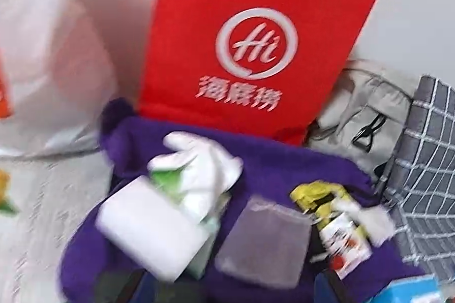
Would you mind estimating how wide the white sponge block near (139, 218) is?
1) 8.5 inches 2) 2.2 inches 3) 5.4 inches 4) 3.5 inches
2) 2.2 inches
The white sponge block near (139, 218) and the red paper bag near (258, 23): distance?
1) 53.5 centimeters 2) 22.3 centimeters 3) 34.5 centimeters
2) 22.3 centimeters
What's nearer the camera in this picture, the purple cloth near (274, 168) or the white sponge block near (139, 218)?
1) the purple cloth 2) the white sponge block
2) the white sponge block
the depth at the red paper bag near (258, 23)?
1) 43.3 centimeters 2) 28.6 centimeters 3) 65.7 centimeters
2) 28.6 centimeters
